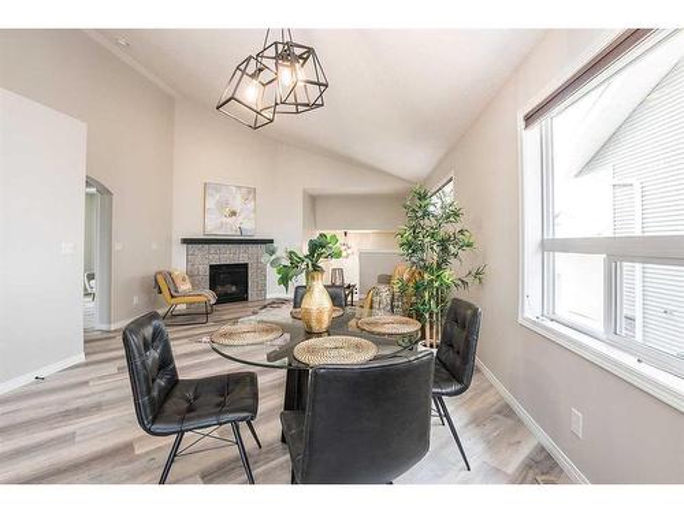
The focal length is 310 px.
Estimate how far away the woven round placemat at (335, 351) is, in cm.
145.6
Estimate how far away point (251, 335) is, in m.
1.735
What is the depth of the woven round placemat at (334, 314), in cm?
225.0
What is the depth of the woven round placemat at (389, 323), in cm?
191.3
